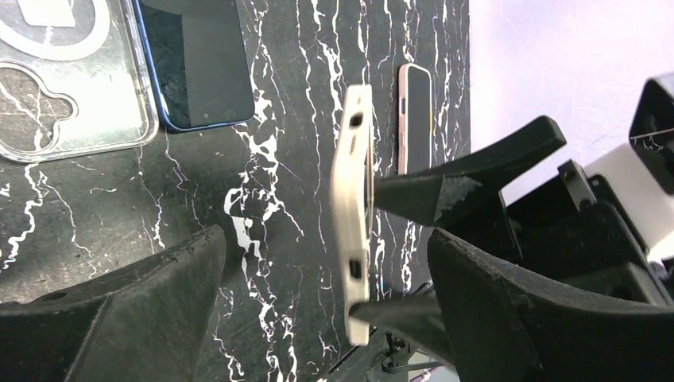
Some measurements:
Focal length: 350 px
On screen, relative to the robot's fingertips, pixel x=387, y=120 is higher.
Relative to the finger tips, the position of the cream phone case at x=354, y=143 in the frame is higher.
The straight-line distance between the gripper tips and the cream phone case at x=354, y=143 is 4.5 centimetres.
